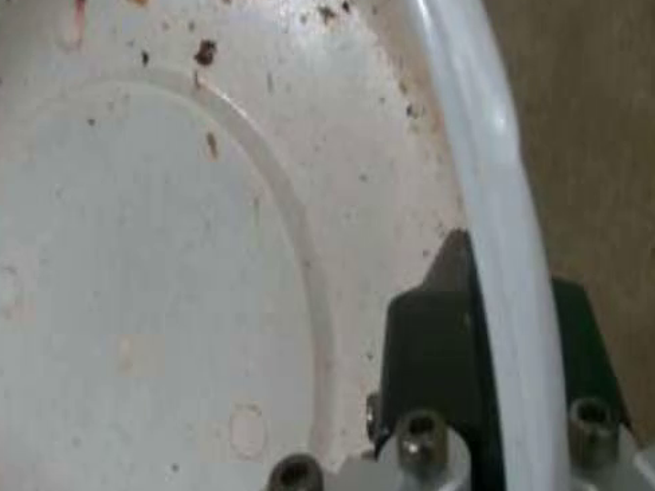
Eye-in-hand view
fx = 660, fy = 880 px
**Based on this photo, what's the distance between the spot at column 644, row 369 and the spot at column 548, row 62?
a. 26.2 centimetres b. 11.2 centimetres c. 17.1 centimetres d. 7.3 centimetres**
a. 26.2 centimetres

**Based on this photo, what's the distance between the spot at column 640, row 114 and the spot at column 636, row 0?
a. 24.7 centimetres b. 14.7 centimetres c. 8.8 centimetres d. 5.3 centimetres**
c. 8.8 centimetres

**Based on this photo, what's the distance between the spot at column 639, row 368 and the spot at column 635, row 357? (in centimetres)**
0.9 centimetres

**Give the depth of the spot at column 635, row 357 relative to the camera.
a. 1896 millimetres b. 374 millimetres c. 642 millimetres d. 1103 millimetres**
c. 642 millimetres

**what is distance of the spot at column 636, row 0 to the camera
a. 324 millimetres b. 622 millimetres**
b. 622 millimetres

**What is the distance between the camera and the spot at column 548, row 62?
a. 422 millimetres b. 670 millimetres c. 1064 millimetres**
b. 670 millimetres

